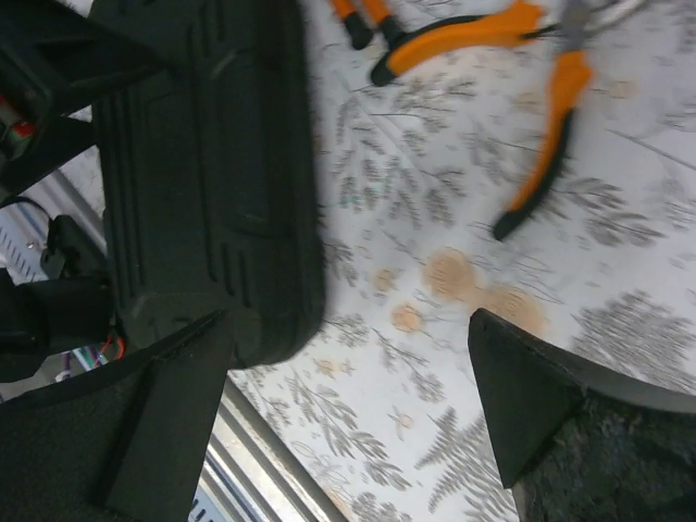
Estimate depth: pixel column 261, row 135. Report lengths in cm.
Roughly 22.4 cm.

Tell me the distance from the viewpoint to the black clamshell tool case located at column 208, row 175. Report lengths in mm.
Roughly 234 mm.

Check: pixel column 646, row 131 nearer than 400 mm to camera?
yep

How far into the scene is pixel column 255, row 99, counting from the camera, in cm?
Somewhere near 22.1 cm.

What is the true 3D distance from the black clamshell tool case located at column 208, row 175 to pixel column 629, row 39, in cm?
Approximately 21.9 cm.

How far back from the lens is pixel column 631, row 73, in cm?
It's roughly 19.7 cm from the lens.

